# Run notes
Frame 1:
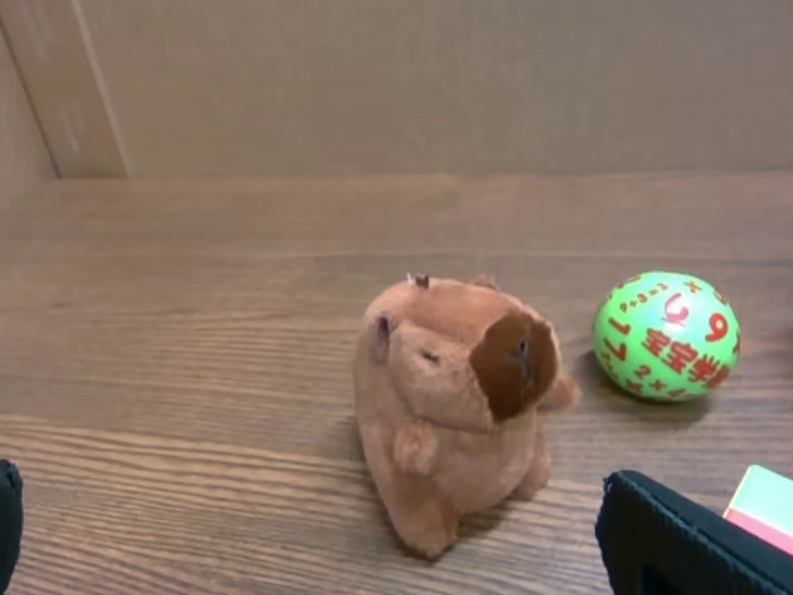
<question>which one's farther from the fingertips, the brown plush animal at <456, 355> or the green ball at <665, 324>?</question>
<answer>The green ball.</answer>
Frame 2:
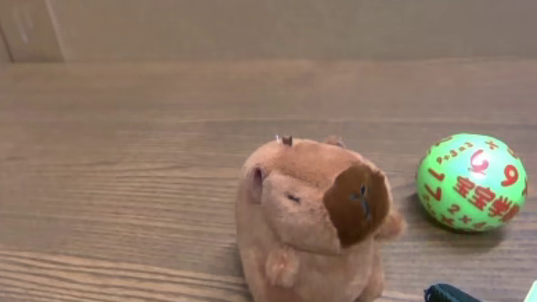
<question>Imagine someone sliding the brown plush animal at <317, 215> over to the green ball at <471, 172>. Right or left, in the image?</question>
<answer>Right.</answer>
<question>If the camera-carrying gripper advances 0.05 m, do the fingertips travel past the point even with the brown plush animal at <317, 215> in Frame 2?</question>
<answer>No.</answer>
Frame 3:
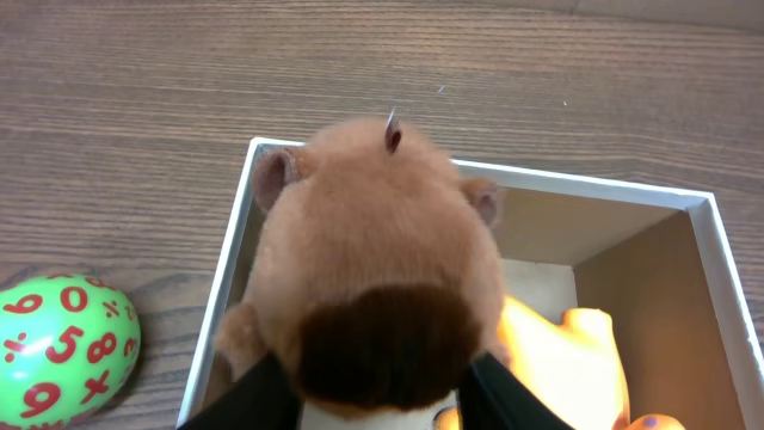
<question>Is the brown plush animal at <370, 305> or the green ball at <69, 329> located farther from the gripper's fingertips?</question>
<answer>The green ball.</answer>
